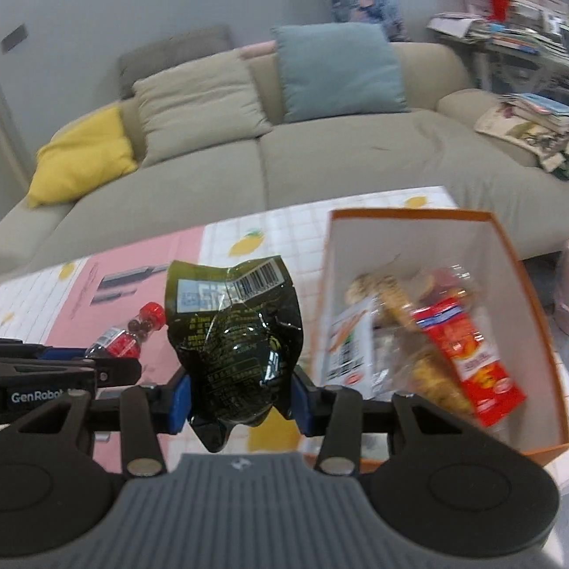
- width of the dark green vacuum-packed snack?
A) 5.0 cm B) 2.5 cm
- A)
- Which sits further from the lens, the box or the red snack packet?
A) the box B) the red snack packet
- A)
- How far is the dark green vacuum-packed snack from me, looking through this camera?
A) 7.8 cm B) 13.0 cm C) 4.7 cm D) 21.7 cm
- B)
